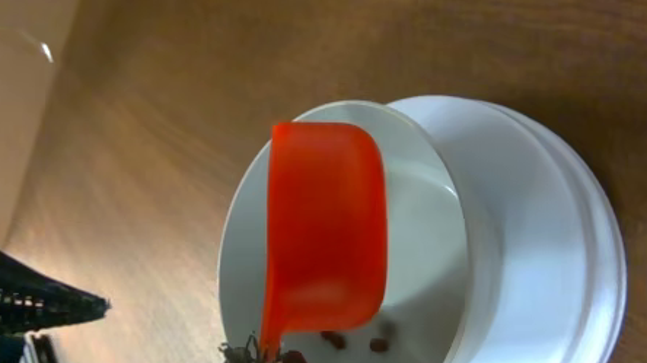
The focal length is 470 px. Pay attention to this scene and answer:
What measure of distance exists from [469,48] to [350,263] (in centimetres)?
17.1

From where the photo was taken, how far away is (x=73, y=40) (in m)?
0.78

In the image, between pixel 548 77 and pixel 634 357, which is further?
pixel 548 77

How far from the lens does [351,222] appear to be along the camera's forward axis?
11.8cm

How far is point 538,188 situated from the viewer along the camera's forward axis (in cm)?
17.0

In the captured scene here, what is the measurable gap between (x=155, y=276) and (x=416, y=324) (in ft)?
1.00

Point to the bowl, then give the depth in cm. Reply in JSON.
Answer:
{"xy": [439, 274], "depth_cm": 18.7}

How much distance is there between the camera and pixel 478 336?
0.16 meters

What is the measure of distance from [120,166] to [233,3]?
23.9 cm

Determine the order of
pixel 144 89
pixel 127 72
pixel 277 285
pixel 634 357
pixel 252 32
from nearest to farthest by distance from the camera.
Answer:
1. pixel 277 285
2. pixel 634 357
3. pixel 252 32
4. pixel 144 89
5. pixel 127 72

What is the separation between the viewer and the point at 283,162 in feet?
0.40

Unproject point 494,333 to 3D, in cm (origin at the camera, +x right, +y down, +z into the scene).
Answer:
(5.9, 5.3, 16.9)

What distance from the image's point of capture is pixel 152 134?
0.49 m

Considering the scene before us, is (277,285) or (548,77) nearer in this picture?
(277,285)

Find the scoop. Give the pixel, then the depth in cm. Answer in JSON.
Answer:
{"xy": [321, 231], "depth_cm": 11.5}

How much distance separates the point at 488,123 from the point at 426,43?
0.10 metres

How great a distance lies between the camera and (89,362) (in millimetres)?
487

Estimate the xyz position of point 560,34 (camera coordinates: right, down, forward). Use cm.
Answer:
(10.2, -6.4, 21.9)

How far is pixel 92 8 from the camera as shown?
28.85 inches
